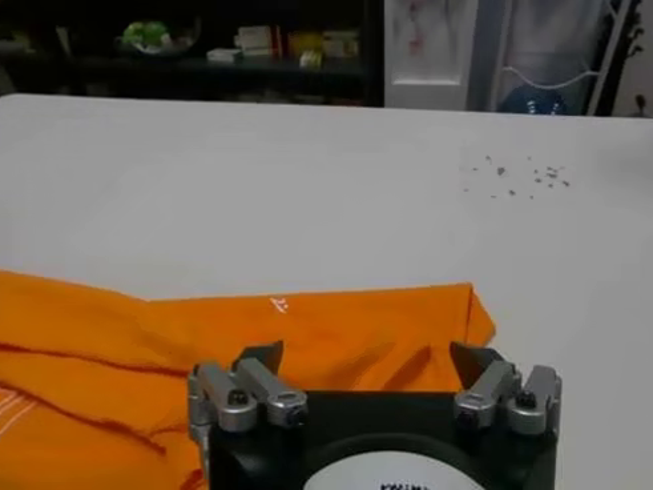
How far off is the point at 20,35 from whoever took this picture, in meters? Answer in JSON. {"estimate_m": 2.268}
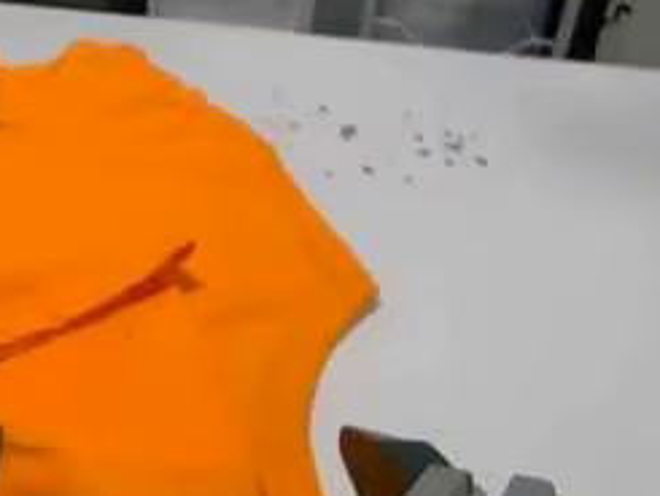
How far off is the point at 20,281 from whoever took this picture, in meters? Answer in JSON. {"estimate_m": 0.324}
